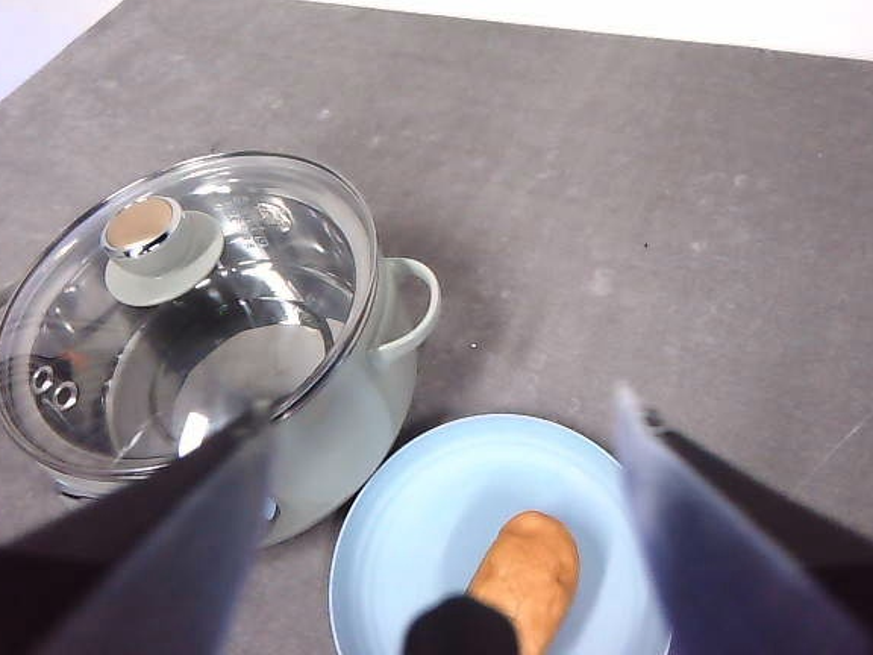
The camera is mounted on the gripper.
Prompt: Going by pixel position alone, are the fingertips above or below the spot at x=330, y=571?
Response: above

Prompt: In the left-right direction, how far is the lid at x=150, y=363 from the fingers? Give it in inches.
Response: 9 inches to the left

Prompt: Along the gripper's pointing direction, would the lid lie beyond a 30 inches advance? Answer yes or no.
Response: no

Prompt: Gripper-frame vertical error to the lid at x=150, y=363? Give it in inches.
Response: 6 inches down

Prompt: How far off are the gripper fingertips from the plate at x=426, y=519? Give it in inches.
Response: ~13 inches

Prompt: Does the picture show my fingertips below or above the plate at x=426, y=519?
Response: above

